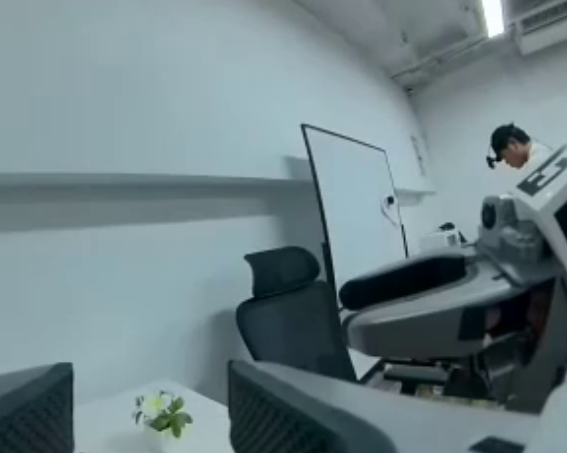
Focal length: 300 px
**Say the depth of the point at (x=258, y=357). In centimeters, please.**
94.6 centimeters.

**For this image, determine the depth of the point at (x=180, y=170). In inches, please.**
40.2 inches.

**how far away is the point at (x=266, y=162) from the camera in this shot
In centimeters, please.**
144.9 centimeters.

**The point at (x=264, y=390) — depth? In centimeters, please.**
8.2 centimeters.

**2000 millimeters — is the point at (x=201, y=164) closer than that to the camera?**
Yes.

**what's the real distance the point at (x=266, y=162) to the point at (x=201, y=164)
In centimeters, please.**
41.5 centimeters.

